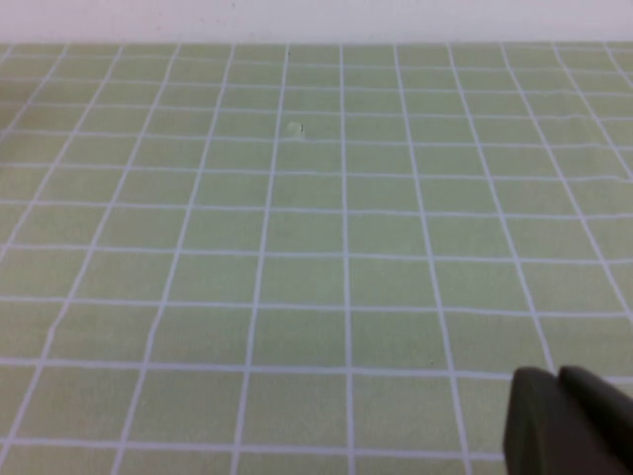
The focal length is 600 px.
lens-to-spot at pixel column 301, row 244 distance	358 mm
camera-to-spot at pixel column 543, row 395 distance	102 mm
foreground pick, the spot at pixel column 317, row 165 vs the spot at pixel column 141, row 76	The spot at pixel column 317, row 165
measured depth of the spot at pixel column 81, row 369	291 mm
the spot at pixel column 502, row 38 distance from lens	570 mm
the spot at pixel column 20, row 19 depth from viewpoint	537 mm
